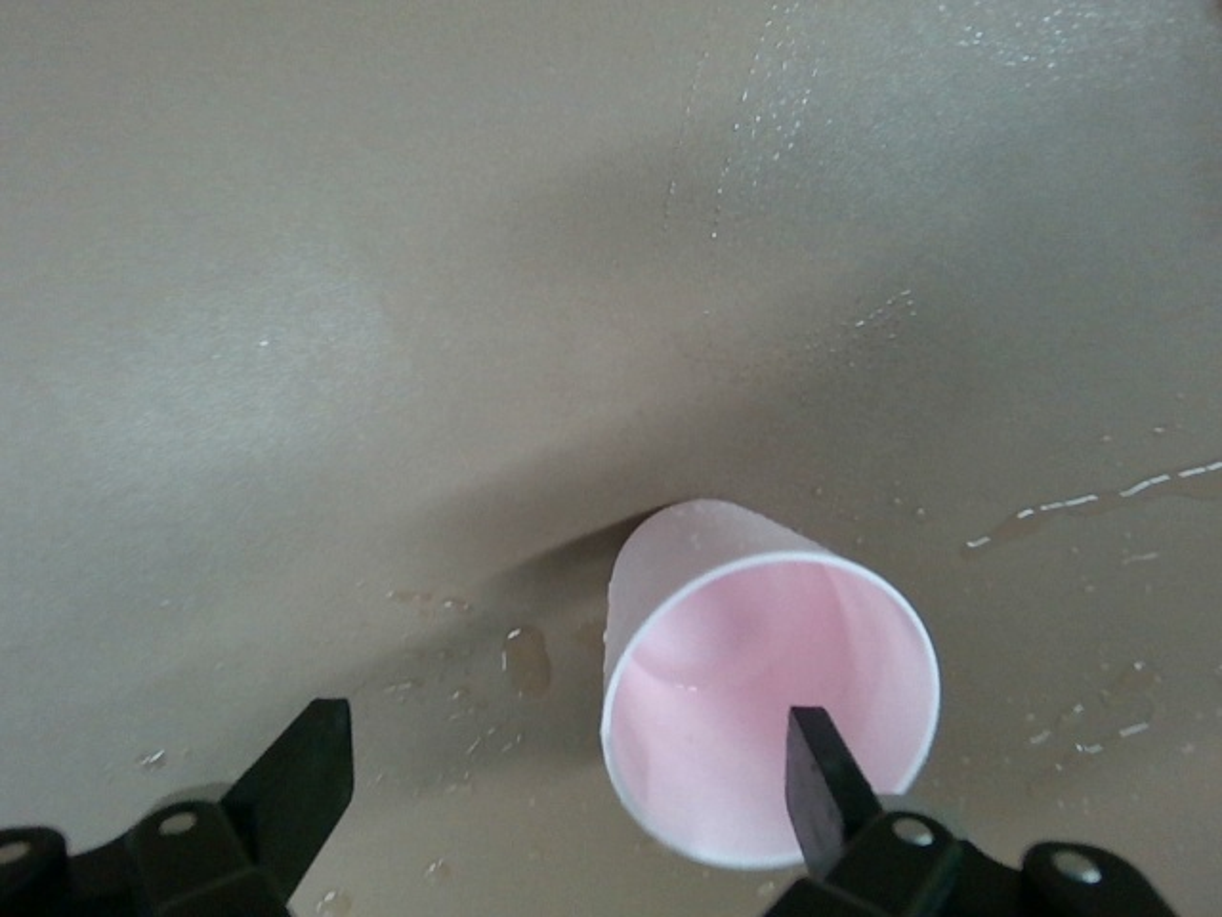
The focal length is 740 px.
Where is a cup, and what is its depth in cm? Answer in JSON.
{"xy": [739, 621], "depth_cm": 23.7}
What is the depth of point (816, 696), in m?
0.210
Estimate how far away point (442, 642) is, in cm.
24.1
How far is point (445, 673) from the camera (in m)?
0.244
